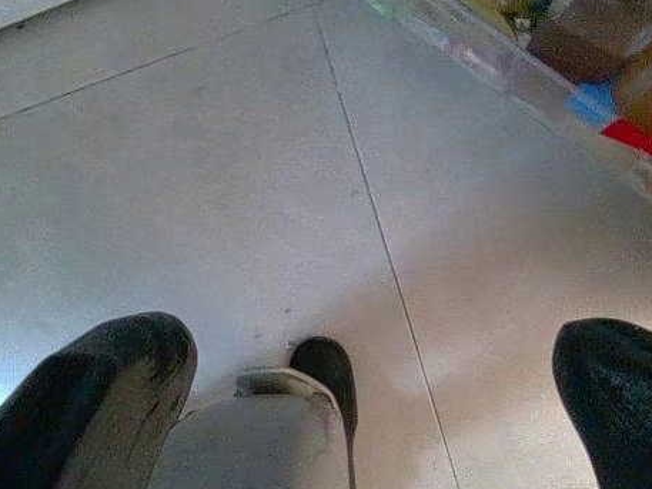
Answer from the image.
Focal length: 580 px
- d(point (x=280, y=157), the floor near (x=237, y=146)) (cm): 4.9
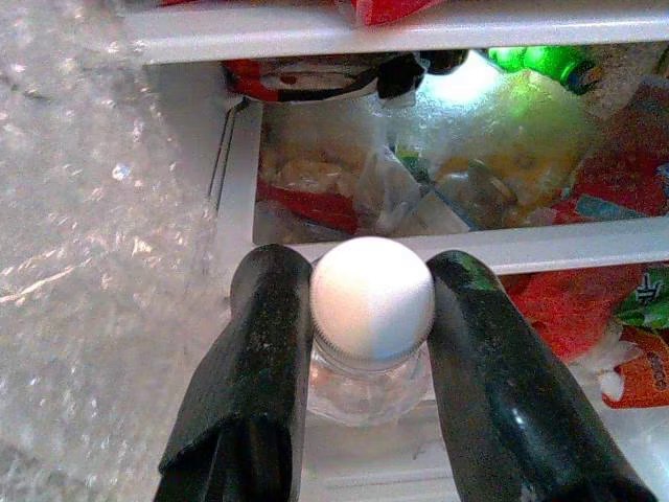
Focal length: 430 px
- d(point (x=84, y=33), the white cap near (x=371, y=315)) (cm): 12.6
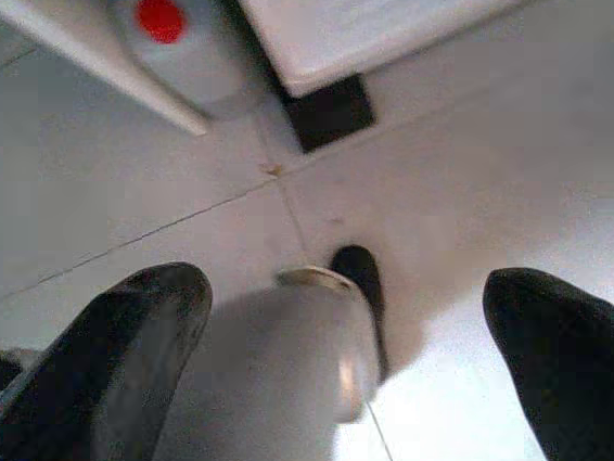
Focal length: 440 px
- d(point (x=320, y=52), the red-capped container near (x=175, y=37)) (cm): 17.4
